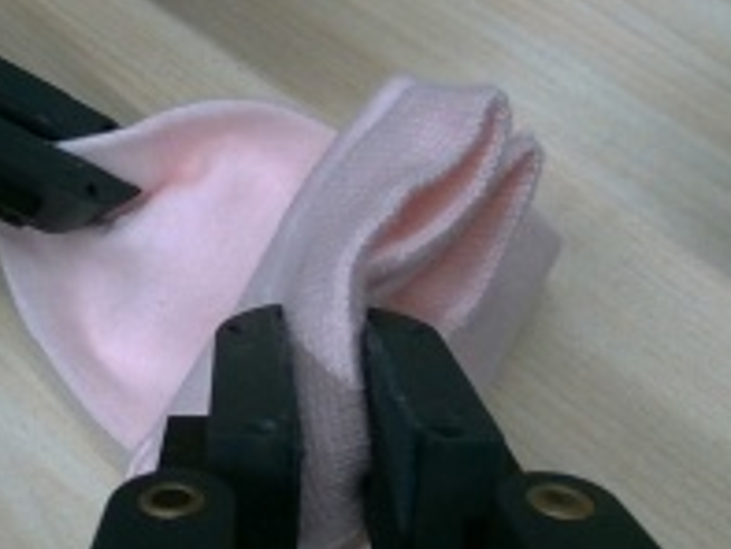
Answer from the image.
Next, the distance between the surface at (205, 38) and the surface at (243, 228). 54 mm
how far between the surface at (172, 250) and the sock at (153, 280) 7 mm
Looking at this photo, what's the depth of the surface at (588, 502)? 71 mm
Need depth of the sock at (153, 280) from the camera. 168 mm
